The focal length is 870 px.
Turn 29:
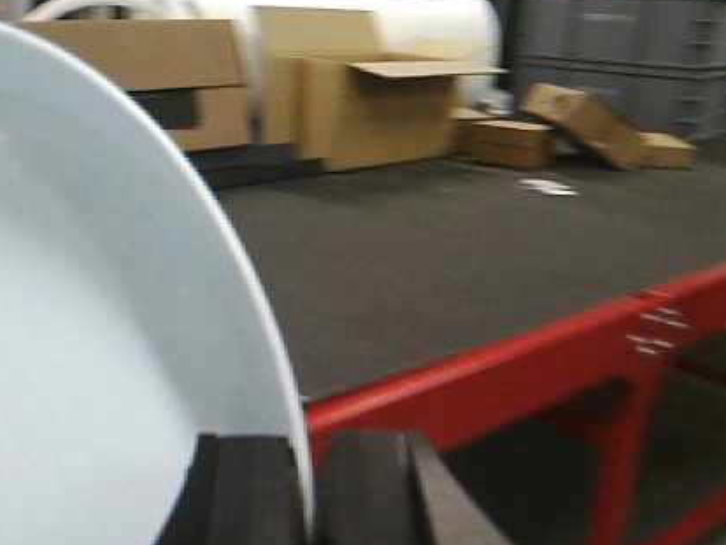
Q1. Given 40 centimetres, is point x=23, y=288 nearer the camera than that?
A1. Yes

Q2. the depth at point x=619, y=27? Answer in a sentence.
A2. The depth is 256.9 centimetres.

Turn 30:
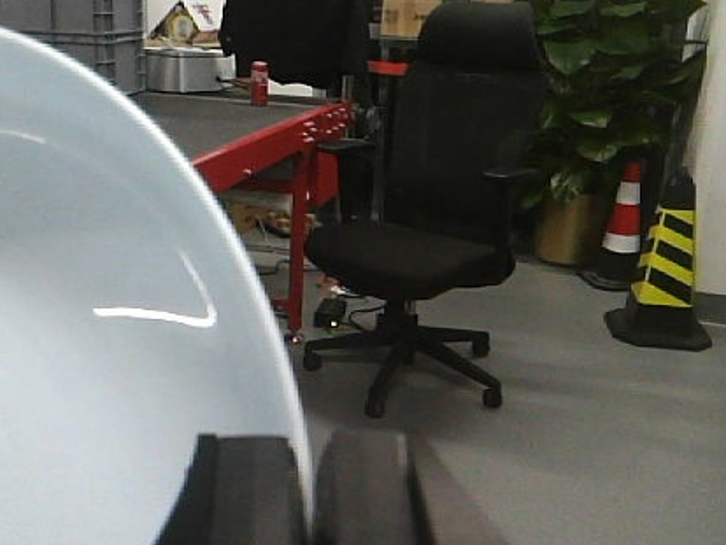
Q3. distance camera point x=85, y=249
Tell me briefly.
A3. 17.0 centimetres.

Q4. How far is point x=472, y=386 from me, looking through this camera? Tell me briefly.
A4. Estimated at 267.4 centimetres.

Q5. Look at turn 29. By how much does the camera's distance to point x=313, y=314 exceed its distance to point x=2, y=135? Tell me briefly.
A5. Close to 82.1 centimetres.

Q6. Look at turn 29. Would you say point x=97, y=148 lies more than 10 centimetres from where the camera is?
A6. Yes

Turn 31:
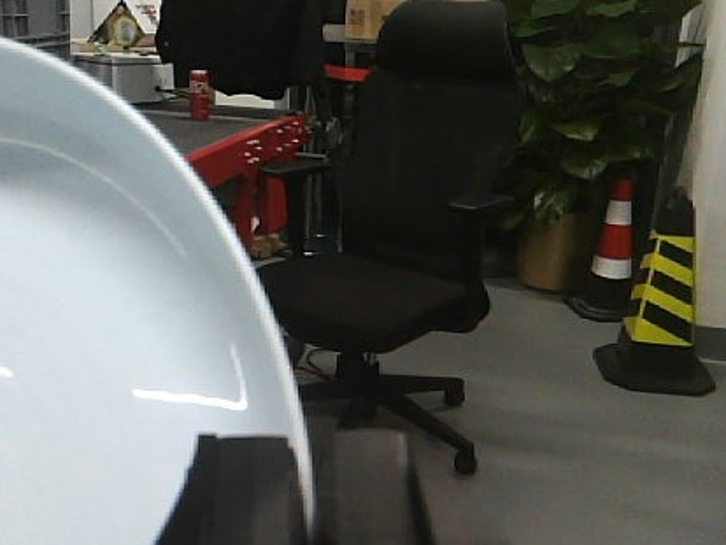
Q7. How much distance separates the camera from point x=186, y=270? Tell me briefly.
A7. Roughly 16.3 centimetres from the viewpoint.

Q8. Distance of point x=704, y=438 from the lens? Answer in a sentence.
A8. The depth is 244.9 centimetres.

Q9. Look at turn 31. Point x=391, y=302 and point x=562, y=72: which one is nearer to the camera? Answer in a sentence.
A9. That's point x=391, y=302.

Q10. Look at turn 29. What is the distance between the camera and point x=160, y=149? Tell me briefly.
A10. Roughly 15.2 centimetres.

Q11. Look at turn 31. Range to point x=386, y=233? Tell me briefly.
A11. Depth: 232.7 centimetres.

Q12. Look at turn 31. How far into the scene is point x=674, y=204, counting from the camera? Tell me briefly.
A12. Maybe 265.4 centimetres.

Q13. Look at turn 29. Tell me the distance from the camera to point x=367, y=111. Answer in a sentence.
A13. I'd estimate 140.8 centimetres.

